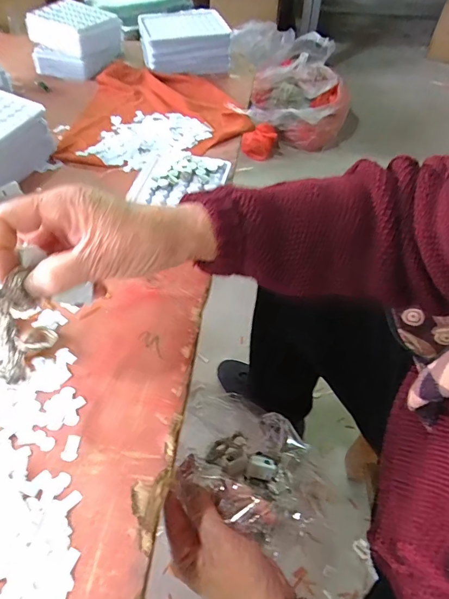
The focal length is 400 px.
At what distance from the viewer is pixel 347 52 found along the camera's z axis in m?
2.04

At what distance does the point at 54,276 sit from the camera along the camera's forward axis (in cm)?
24.2

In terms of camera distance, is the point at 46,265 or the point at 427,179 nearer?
the point at 46,265

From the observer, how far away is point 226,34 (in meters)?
0.64

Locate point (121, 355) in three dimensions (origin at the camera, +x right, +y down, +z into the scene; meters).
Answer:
(-0.085, 0.046, 0.329)

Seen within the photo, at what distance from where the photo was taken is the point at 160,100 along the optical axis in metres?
0.59

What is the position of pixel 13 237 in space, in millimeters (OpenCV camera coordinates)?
(-133, -39, 251)

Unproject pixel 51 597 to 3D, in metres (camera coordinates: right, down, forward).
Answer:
(-0.100, 0.172, 0.230)

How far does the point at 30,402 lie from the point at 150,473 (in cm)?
10.9

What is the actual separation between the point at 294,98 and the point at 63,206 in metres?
1.36

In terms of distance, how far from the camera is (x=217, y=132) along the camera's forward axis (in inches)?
21.51

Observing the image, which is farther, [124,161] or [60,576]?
[124,161]

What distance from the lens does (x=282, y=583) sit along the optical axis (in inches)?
11.85

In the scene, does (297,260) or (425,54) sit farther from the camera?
(425,54)

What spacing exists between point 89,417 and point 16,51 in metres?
0.76

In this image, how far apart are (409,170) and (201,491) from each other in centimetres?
30.9

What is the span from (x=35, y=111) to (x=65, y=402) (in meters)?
0.35

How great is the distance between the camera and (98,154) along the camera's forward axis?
50.3cm

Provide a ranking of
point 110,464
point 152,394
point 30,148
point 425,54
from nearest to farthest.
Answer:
point 110,464 < point 152,394 < point 30,148 < point 425,54

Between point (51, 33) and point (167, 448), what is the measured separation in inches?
26.34

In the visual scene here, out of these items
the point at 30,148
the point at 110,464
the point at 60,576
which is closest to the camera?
the point at 60,576

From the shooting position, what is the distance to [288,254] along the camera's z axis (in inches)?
11.48

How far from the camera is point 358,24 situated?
2.17 m
